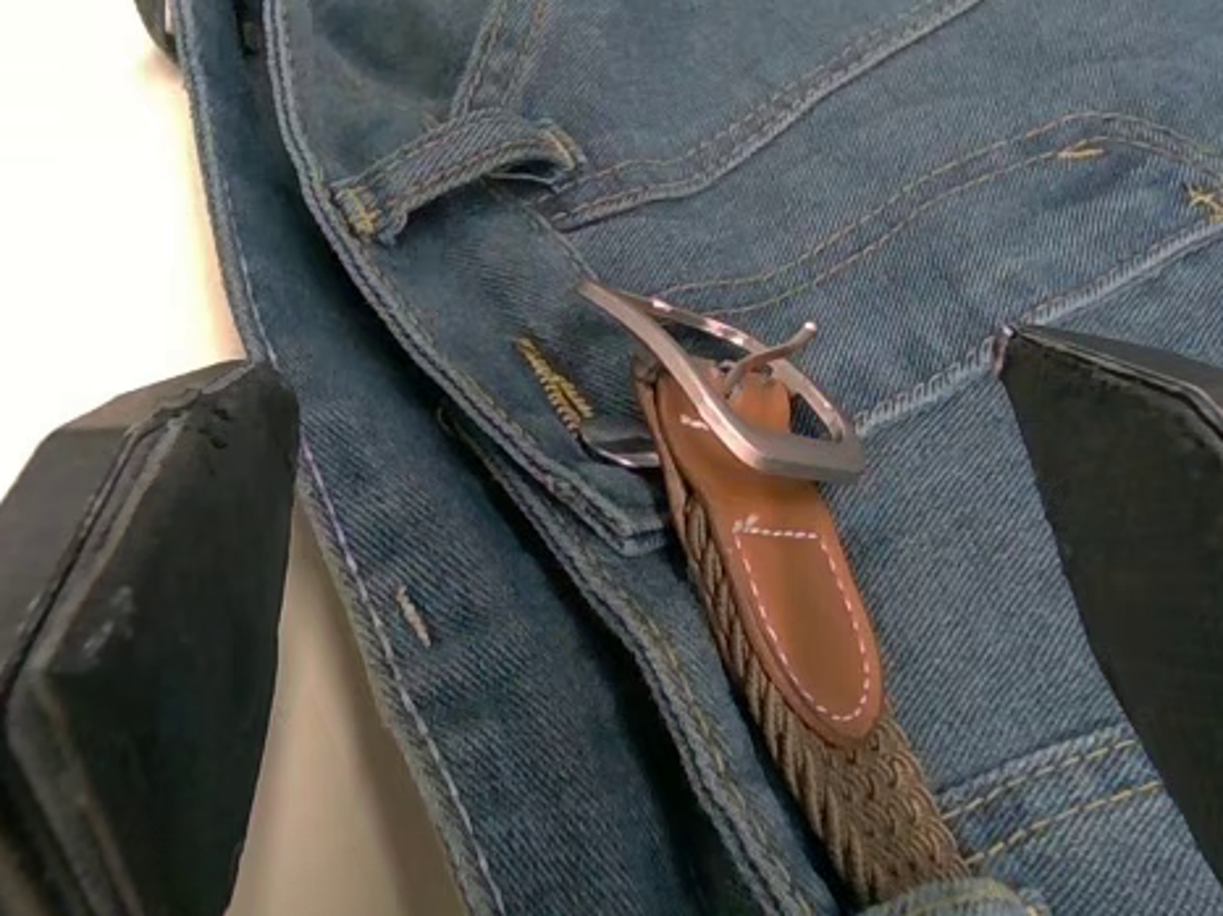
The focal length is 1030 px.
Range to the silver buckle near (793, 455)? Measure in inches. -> Somewhere near 5.7 in.
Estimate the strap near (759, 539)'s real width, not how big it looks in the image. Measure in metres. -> My estimate is 0.020 m.
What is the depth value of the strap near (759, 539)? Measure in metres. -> Close to 0.138 m.
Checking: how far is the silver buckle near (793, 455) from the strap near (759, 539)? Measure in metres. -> Just about 0.013 m.
